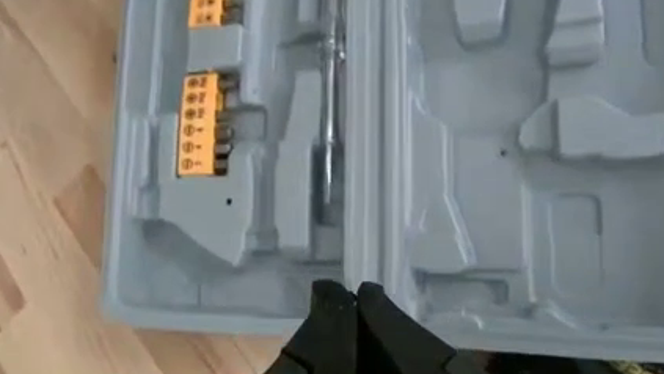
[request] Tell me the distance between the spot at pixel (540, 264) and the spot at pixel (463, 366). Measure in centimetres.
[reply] approximately 13.2 cm
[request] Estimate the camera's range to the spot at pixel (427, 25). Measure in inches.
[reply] approximately 8.7 in
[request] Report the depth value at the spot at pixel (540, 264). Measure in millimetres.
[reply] approximately 187 mm
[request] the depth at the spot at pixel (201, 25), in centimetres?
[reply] approximately 24.6 cm
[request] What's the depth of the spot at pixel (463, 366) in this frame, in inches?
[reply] approximately 2.7 in
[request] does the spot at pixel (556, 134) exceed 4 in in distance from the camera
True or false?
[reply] true
